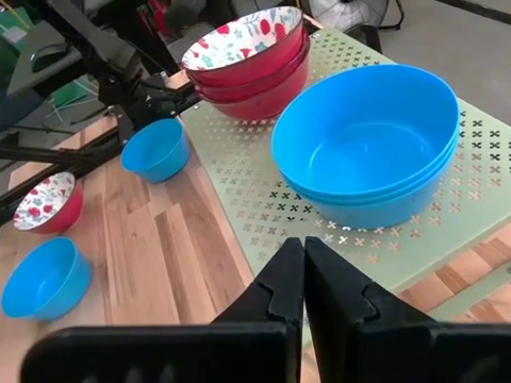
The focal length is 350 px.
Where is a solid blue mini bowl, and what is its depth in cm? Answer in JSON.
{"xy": [366, 129], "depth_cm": 26.9}
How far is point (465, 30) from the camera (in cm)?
181.4
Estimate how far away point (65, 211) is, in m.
0.561
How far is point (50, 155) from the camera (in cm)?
64.2
